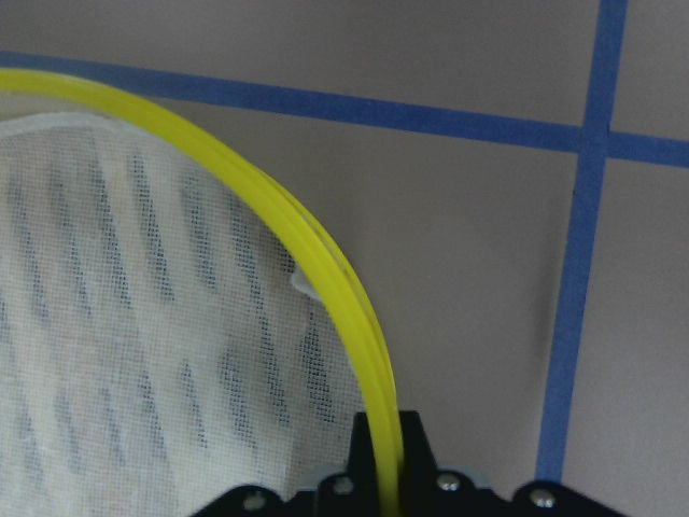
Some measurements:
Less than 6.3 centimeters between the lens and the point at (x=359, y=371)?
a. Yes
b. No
b
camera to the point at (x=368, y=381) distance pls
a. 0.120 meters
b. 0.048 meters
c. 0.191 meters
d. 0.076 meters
a
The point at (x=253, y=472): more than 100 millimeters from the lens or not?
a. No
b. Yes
b
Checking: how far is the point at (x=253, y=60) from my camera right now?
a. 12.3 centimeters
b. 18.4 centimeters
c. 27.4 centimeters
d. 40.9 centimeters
b
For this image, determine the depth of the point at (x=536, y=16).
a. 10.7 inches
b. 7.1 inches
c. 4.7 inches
b
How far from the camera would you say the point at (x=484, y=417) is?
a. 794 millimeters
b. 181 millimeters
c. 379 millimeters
b
